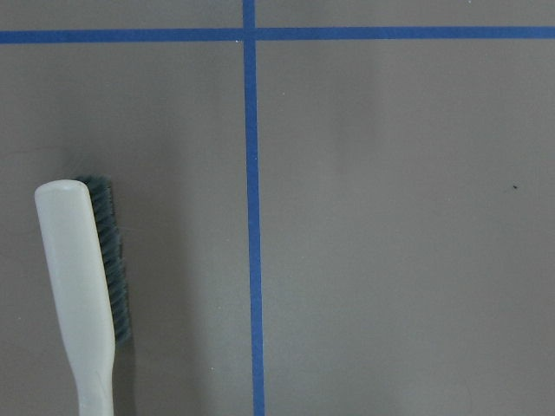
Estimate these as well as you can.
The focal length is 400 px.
Out of the brush at [79, 287] and point [450, 218], which one is the farther away? Reply in plain English. In terms of distance to the camera, between the brush at [79, 287] and point [450, 218] the larger belongs to point [450, 218].
How far is point [386, 206] from me, looking through this camera? [cm] Roughly is fine. Reply in plain English. The camera is separated from point [386, 206] by 35 cm.
If I'm looking through this camera, how far away is point [399, 173]? [cm] Roughly is fine. Reply in plain English. Along the camera's viewing axis, point [399, 173] is 35 cm out.
What's the depth to point [391, 205]? [cm] Roughly is fine. Reply in plain English. From the viewpoint of this photo, point [391, 205] is 35 cm away.
Let me know the depth of point [80, 276]. [cm] Roughly is fine. Reply in plain English. The distance from the camera to point [80, 276] comes out to 29 cm.
